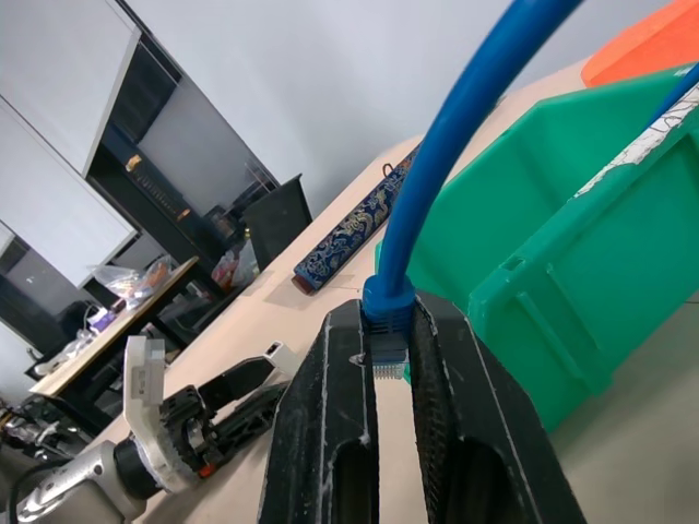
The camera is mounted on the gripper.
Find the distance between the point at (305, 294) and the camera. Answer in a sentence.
The range from the camera to the point at (305, 294) is 19.9 inches.
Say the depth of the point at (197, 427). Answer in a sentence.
The point at (197, 427) sits 12.3 inches from the camera.
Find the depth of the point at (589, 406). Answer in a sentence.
Along the camera's viewing axis, the point at (589, 406) is 6.6 inches out.
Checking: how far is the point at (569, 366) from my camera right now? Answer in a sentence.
The range from the camera to the point at (569, 366) is 6.0 inches.
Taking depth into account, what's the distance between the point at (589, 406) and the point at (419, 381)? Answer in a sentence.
distance from the point at (589, 406) to the point at (419, 381) is roughly 5.1 inches
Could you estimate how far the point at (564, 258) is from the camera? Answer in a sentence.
The depth of the point at (564, 258) is 5.7 inches.
